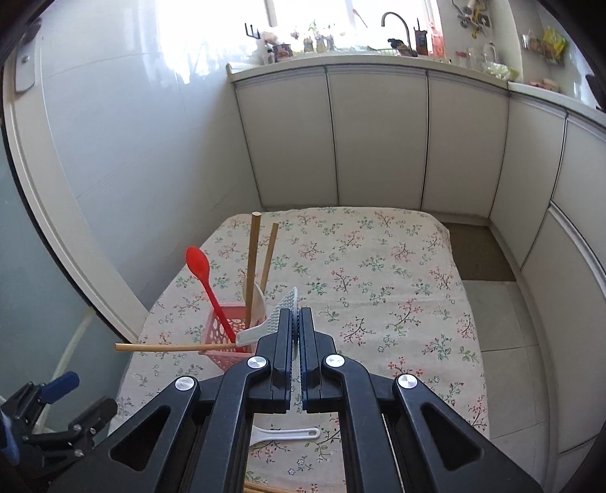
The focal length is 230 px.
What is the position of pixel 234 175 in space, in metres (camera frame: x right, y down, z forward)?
(-0.290, -0.305, 0.944)

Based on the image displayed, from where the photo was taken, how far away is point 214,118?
74.9 centimetres

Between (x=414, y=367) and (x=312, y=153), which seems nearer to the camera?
(x=414, y=367)

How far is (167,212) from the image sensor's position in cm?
59.8

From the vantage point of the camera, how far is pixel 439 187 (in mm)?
919

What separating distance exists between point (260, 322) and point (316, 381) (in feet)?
0.687

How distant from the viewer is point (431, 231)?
1.678ft

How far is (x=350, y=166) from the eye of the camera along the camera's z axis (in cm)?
97.4

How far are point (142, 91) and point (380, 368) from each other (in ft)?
2.681

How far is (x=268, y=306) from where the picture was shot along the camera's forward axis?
1.356ft

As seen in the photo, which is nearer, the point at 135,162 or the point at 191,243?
the point at 135,162

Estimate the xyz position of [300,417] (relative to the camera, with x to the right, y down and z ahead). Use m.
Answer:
(-0.001, 0.228, 0.252)

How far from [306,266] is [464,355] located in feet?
1.144

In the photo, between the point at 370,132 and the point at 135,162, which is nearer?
the point at 135,162

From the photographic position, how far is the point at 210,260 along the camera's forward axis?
0.526 metres

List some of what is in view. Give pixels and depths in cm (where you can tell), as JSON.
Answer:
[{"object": "pink basket", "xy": [223, 338]}, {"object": "white rice scoop", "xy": [272, 324]}, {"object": "small white spatula", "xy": [284, 434], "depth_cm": 23.3}]

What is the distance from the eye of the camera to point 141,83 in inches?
15.69

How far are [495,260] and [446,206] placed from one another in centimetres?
35.5
